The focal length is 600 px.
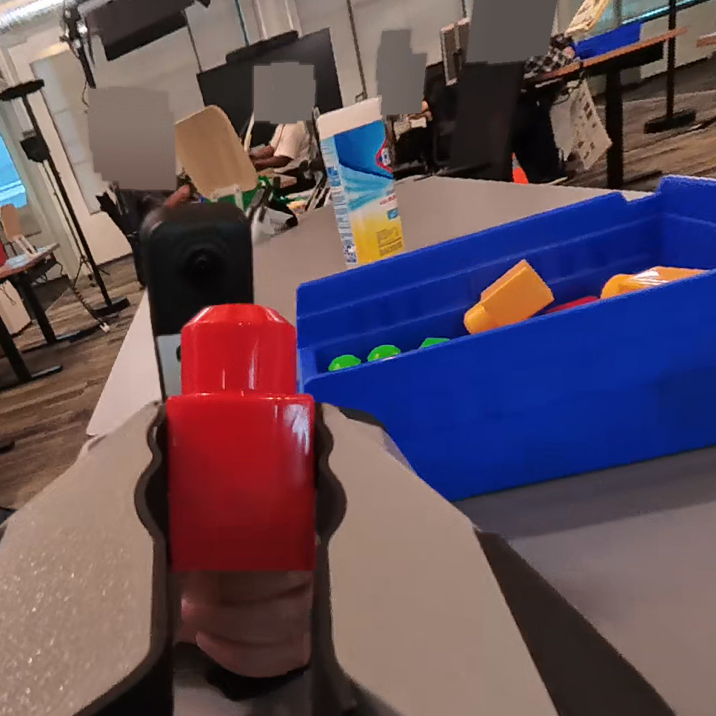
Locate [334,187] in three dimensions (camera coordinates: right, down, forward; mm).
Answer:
(-45, -218, 876)

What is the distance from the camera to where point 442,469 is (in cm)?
34.5

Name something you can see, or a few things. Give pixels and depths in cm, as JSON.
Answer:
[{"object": "blue bin", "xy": [609, 371], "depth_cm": 33.0}, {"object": "red single-stud block", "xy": [240, 463], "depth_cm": 11.6}, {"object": "wipes canister", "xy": [359, 186], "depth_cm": 86.0}]

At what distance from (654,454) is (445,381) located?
129 millimetres

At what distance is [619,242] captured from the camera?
0.520m

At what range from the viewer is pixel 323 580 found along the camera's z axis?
0.265 ft

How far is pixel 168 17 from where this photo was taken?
5.049 ft

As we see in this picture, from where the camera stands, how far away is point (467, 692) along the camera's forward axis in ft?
0.219

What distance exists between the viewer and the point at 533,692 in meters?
0.068

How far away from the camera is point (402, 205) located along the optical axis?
1.410 metres

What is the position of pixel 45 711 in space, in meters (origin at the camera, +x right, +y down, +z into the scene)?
(-0.034, 0.039, 0.055)

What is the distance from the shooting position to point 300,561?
0.118m
